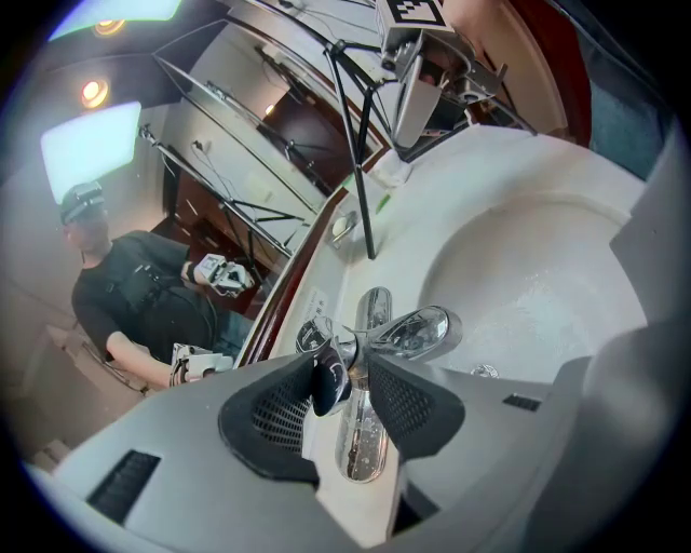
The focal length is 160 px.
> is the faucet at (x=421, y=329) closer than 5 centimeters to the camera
No.
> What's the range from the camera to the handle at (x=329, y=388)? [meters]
0.097 meters, roughly.
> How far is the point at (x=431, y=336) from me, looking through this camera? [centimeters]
I'd say 8.8 centimeters.
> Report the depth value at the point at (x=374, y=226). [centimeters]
The point at (x=374, y=226) sits about 45.9 centimeters away.
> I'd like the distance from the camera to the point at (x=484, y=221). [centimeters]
The point at (x=484, y=221) sits about 21.1 centimeters away.
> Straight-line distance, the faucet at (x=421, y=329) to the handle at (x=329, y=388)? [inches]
2.9 inches
